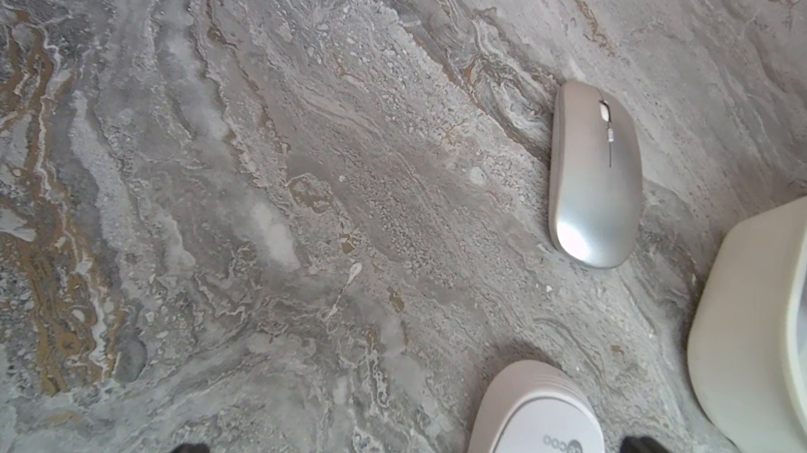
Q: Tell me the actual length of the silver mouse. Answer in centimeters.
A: 10.3 cm
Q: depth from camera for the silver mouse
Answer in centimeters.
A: 24.1 cm
